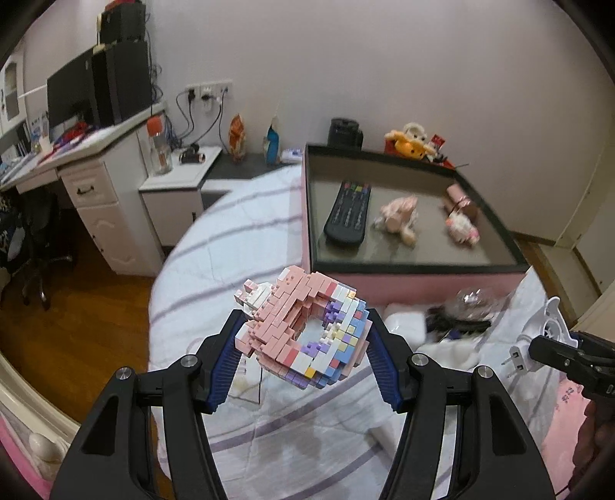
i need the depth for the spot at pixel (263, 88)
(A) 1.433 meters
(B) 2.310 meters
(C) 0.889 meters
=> (C)
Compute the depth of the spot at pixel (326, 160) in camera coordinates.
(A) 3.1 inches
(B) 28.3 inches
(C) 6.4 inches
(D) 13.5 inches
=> (D)
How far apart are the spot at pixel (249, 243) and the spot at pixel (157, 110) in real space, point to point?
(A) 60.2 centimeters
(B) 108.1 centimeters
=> (B)
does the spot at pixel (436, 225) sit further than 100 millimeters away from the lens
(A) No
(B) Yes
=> (B)
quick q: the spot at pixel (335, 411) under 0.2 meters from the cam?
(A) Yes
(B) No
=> (A)
